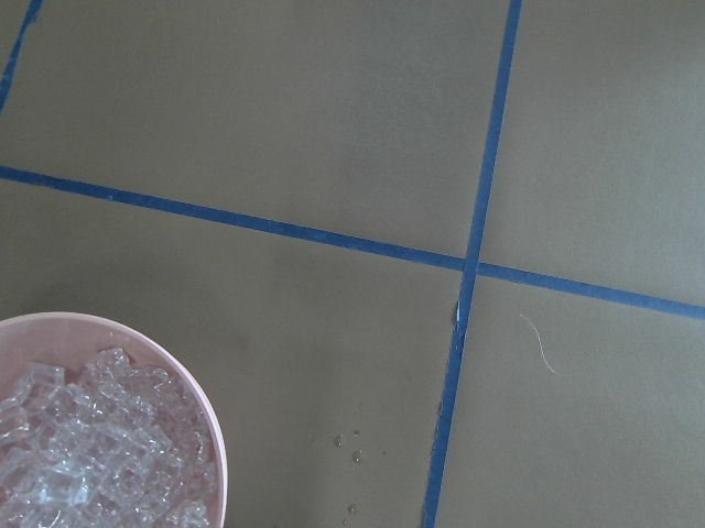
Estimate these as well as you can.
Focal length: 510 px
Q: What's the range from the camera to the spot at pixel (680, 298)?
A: Approx. 39.7 cm.
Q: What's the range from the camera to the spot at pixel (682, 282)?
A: Approx. 39.9 cm.
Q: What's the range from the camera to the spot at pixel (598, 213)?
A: Approx. 40.8 cm.
